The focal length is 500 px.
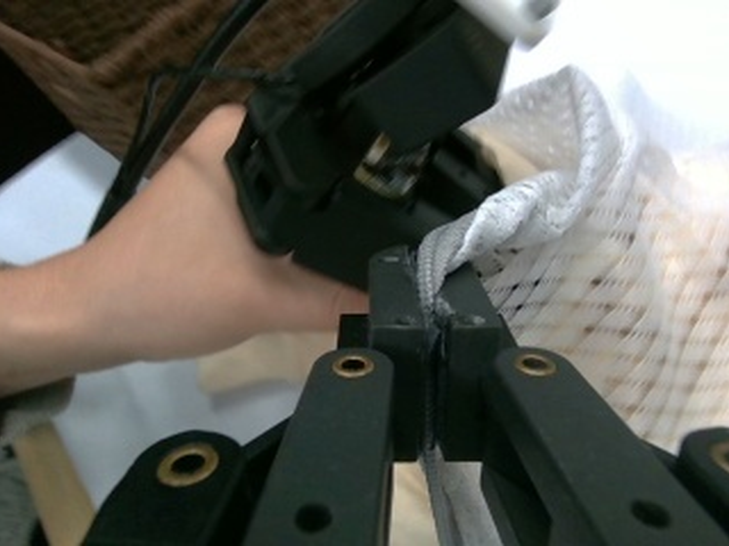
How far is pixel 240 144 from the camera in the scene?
136mm

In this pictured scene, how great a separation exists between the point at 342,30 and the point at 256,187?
0.045 metres

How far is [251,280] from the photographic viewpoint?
0.513ft

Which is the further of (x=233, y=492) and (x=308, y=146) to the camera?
(x=308, y=146)

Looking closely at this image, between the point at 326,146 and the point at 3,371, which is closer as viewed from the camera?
the point at 326,146

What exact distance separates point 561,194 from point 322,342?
0.559 ft

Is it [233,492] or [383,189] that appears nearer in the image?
[233,492]

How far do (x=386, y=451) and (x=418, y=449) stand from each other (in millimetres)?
25

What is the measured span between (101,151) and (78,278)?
0.351 meters

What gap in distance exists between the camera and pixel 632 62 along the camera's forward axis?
32.1 cm

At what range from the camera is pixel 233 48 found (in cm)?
31.3

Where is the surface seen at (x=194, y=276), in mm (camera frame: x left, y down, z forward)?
(54, 1, 160)

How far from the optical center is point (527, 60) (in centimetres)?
35.7

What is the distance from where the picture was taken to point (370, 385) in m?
0.067

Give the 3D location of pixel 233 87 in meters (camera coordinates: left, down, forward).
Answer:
(0.085, -0.120, 0.324)

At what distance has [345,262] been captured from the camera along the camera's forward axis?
0.450ft

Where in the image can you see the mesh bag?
[705,283]

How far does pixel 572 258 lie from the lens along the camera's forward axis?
140 millimetres
